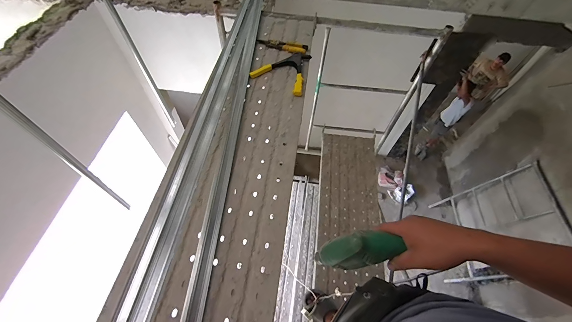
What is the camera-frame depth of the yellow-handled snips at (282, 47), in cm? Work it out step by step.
Opposite edges: (256, 42), (307, 50)
Actual size across the view ≈ 23.8 cm
Size in pixels = √((307 - 256)² + (50 - 42)²) = 52 px
Focal length ≈ 250 px
Distance from the camera = focal length · actual size / size in pixels = 250 · 23.8 / 52 = 114.4 cm
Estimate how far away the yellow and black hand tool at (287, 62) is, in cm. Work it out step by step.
Opposite edges: (248, 75), (302, 75)
Actual size across the view ≈ 23.4 cm
Size in pixels = 302 - 248 = 54 px
Distance from the camera = focal length · actual size / size in pixels = 250 · 23.4 / 54 = 108.3 cm
